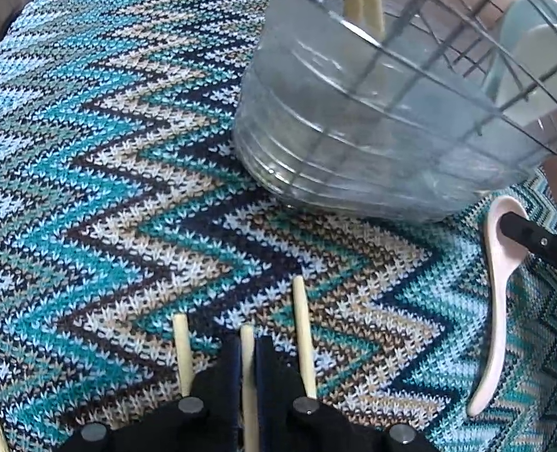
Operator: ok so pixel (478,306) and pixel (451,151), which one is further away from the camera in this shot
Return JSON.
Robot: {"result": "pixel (478,306)"}
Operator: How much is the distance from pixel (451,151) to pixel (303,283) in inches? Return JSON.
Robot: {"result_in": 3.2}
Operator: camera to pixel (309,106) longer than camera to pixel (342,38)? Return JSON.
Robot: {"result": true}
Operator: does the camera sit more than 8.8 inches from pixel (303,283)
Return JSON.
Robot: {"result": false}
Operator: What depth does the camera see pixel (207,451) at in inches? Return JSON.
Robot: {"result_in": 2.3}
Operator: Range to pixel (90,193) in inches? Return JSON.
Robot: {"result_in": 4.8}
